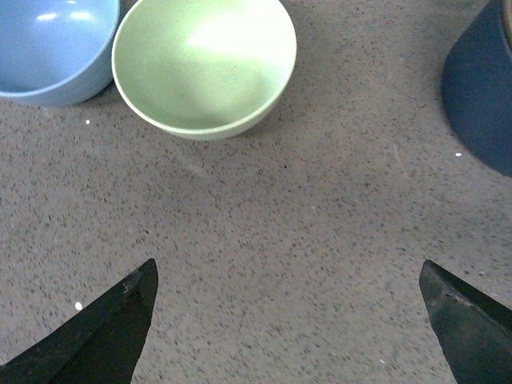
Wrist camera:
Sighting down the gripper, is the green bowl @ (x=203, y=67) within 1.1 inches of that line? No.
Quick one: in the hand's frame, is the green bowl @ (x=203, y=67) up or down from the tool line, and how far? Up 1.0 inches.
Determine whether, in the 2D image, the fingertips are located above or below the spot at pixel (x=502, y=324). Above.
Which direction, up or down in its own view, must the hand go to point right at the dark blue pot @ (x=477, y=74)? Up.
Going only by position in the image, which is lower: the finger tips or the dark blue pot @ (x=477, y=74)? The finger tips.
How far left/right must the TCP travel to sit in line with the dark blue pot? Right 5.8 inches.
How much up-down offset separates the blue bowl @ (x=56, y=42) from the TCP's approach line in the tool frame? Up 1.8 inches.
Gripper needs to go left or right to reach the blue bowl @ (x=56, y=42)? Left.
